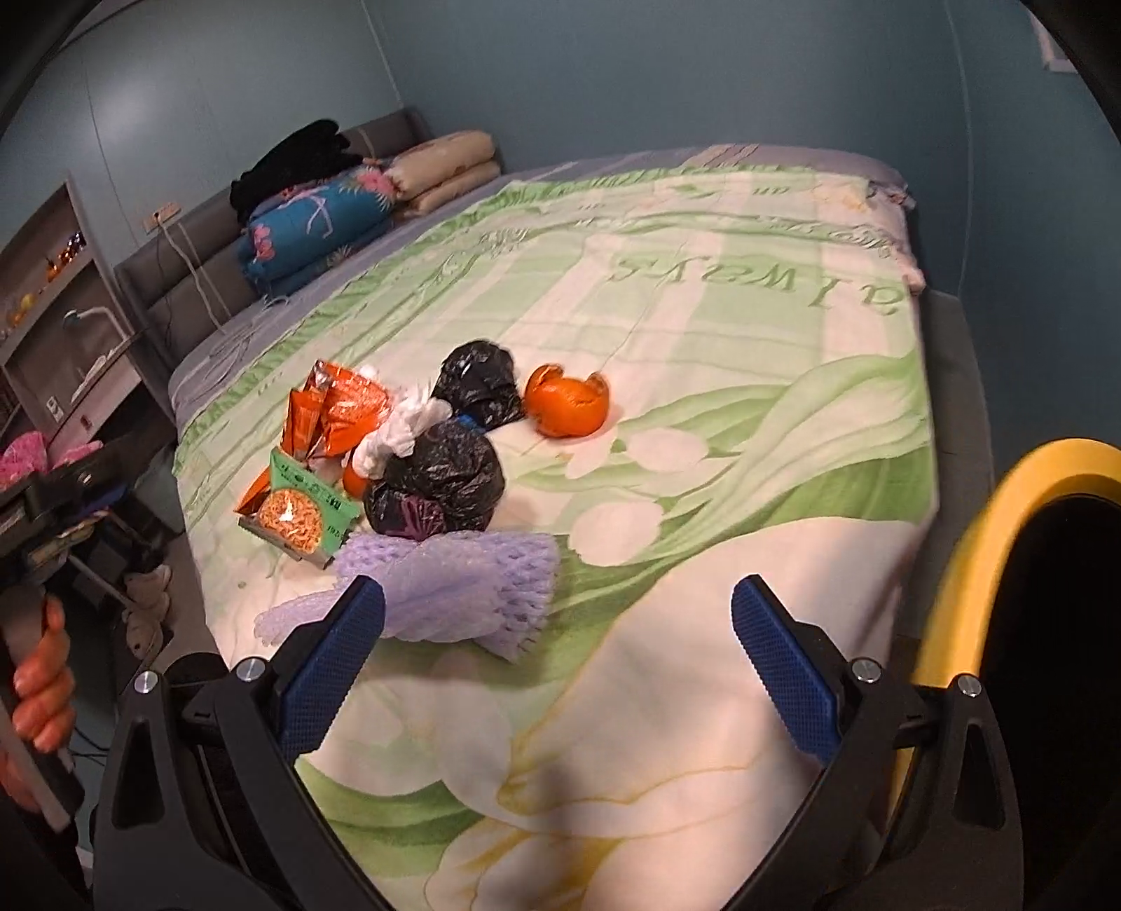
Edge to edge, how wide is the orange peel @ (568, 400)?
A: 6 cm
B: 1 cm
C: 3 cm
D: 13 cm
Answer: A
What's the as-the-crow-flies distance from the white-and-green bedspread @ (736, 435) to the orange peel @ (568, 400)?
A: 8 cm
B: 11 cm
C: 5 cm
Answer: B
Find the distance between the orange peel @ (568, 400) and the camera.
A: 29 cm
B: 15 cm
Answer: A
